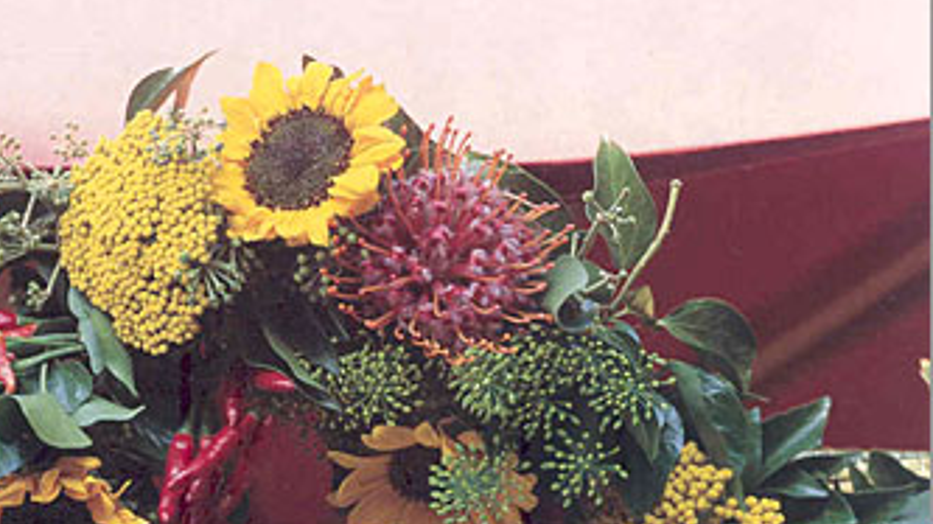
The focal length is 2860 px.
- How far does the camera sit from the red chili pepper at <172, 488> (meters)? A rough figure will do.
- 1.33 meters
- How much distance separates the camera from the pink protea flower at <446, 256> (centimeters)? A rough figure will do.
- 129 centimeters
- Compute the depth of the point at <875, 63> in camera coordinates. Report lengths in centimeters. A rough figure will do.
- 144 centimeters
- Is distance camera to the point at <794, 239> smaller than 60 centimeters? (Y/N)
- N
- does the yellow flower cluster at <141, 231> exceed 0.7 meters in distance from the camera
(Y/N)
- Y
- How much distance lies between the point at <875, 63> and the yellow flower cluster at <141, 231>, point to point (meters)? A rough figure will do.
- 0.40 meters
